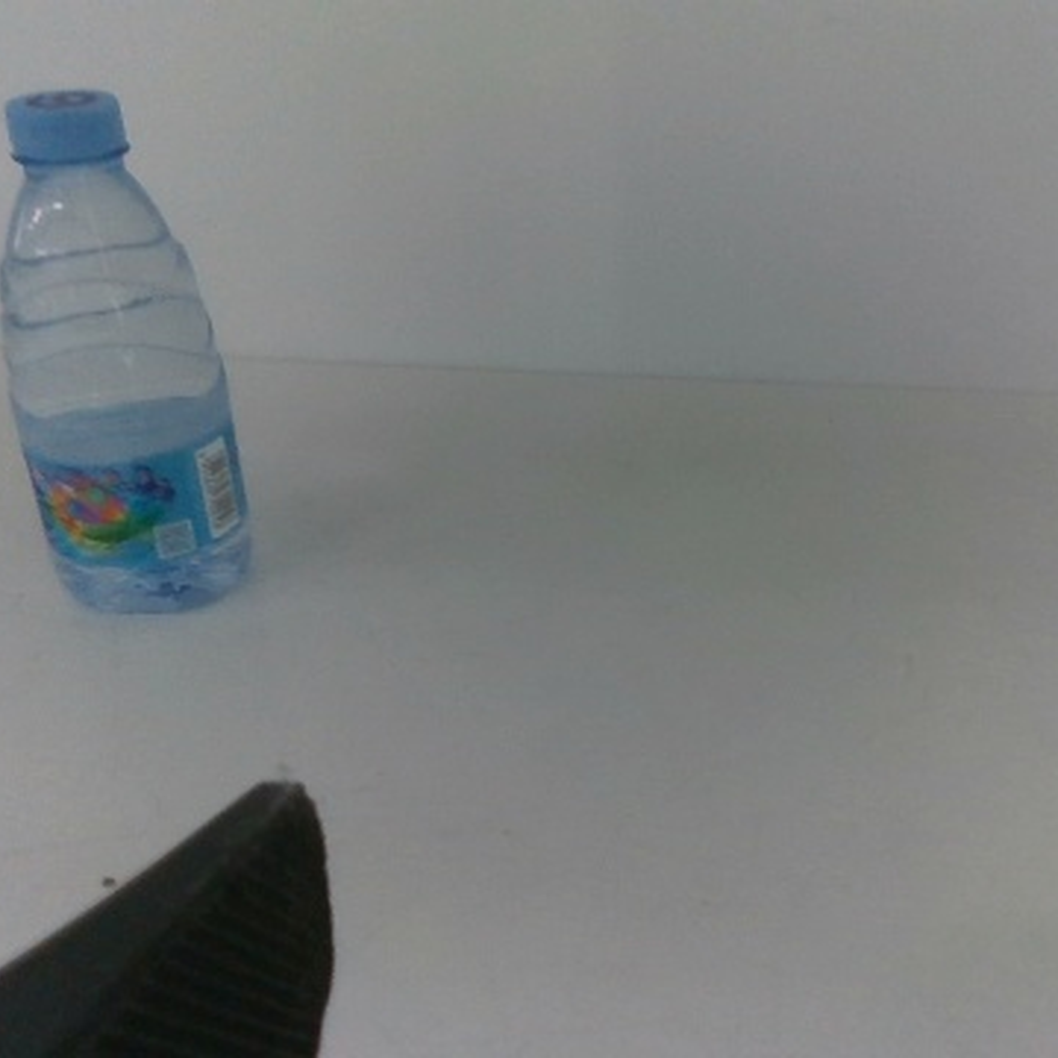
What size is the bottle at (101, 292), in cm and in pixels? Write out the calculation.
True span ≈ 16.3 cm
Opposite edges: (68, 91), (155, 610)
Span in pixels = √((155 - 68)² + (610 - 91)²) = 526 px
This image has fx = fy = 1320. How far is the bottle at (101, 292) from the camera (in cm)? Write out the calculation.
Depth = focal length × true span / span in pixels = 1320 × 16.3 / 526 = 40.9 cm
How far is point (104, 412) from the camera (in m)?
0.409
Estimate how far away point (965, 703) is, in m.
0.413
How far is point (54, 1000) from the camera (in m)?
0.080
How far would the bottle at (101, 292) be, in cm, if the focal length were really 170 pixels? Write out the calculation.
Depth = focal length × true span / span in pixels = 170 × 16.3 / 526 = 5.3 cm
